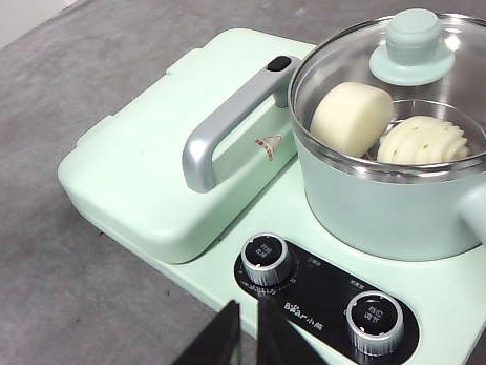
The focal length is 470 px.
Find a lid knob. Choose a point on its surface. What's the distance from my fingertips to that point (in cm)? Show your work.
Where the fingertips would meet: pixel (250, 315), depth ~ 12.3 cm
Lid knob: pixel (414, 56), depth ~ 28.1 cm
Ahead = object depth - fingertip depth = 28.1 - 12.3 = 15.8 cm
Right of the fingertips ~ 9.8 cm
Down from the fingertips ~ -11.6 cm
Straight-line distance = sqrt(ahead**2 + right**2 + down**2) = sqrt(15.8**2 + 9.8**2 + (-11.6)**2) = 21.9 cm
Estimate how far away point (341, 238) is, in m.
0.342
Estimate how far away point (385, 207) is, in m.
0.289
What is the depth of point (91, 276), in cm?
44.1
